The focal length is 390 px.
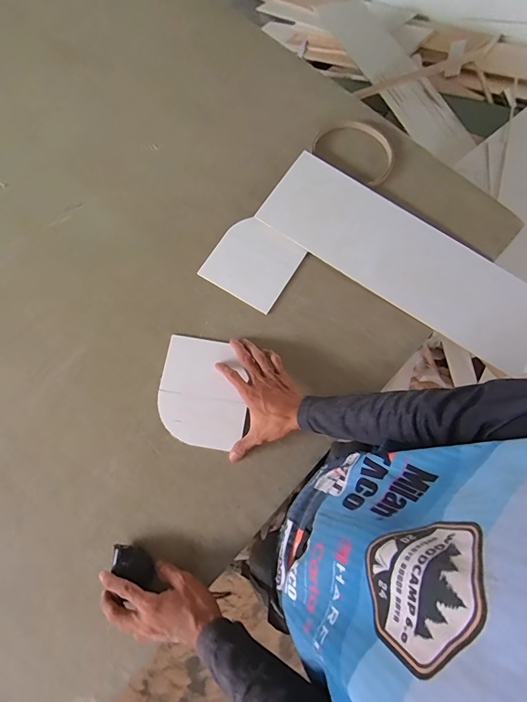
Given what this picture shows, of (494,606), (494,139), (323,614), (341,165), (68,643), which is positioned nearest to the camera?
(494,606)

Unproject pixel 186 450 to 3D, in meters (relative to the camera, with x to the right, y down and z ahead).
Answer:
(-0.124, 0.159, 0.622)

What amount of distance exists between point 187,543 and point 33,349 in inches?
16.09

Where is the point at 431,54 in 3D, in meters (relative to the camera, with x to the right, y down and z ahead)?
(0.643, -1.137, 1.487)

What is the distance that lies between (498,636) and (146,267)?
0.674 metres

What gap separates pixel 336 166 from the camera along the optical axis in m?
0.760

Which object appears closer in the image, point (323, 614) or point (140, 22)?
point (323, 614)

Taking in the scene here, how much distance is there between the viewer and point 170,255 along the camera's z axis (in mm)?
713

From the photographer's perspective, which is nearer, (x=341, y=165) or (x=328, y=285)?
(x=328, y=285)

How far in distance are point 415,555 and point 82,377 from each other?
0.558 m

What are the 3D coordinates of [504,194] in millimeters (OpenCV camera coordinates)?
(808, -526, 1297)

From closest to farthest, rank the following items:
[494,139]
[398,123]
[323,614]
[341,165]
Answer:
[323,614]
[341,165]
[494,139]
[398,123]

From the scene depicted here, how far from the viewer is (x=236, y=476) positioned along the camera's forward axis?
0.617 m

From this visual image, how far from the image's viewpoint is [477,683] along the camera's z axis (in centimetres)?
21.4

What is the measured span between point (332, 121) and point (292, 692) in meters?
0.937

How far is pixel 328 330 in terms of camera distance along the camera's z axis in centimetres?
68.5

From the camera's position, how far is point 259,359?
63.6 cm

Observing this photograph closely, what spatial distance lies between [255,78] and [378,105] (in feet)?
2.361

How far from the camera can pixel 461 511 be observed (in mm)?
308

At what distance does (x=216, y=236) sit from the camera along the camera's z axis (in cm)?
72.9

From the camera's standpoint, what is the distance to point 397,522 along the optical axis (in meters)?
0.357

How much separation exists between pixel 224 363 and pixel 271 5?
81.67 inches

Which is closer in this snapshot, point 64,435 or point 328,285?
point 64,435
